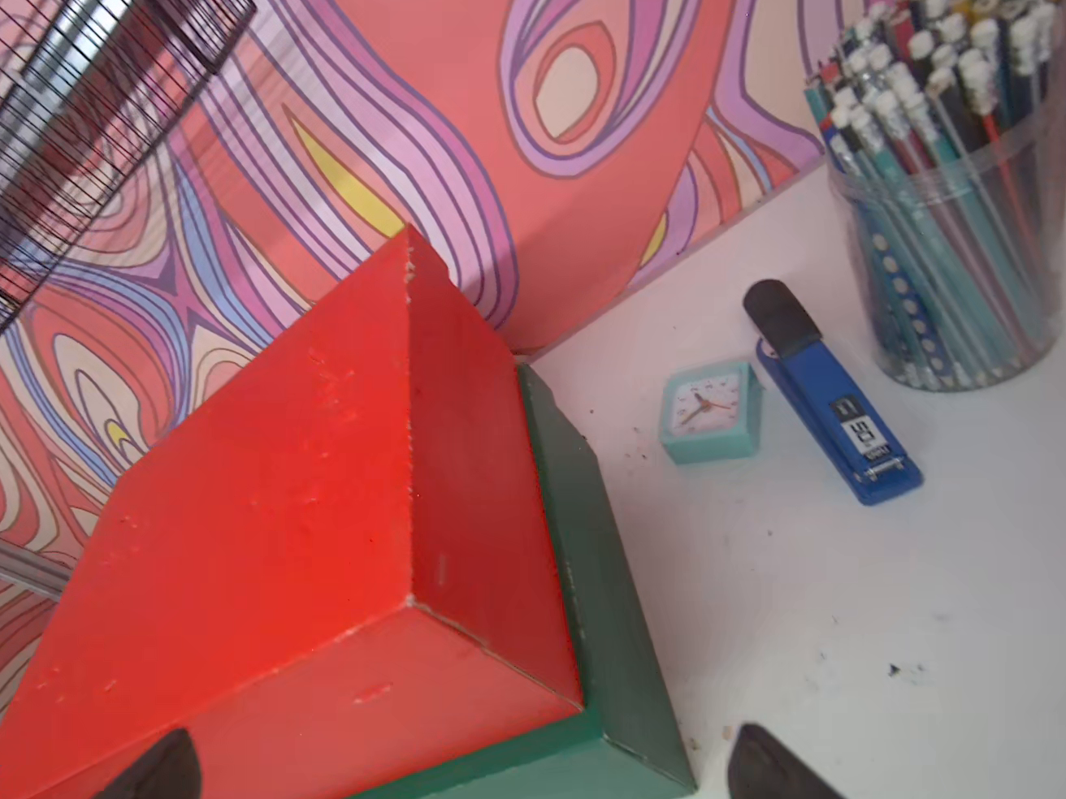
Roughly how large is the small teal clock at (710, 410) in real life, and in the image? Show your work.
Real span ≈ 7.0 cm
Endpoints: (705, 366), (716, 458)
Span in the image = √((716 - 705)² + (458 - 366)²) = 93 px
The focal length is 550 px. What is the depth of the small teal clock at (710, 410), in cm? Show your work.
Distance = focal length × real span / span in the image = 550 × 7.0 / 93 = 41.4 cm
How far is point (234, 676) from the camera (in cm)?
21.3
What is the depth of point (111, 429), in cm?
68.3
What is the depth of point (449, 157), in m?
0.497
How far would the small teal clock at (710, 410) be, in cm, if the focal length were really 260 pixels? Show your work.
Distance = focal length × real span / span in the image = 260 × 7.0 / 93 = 19.6 cm
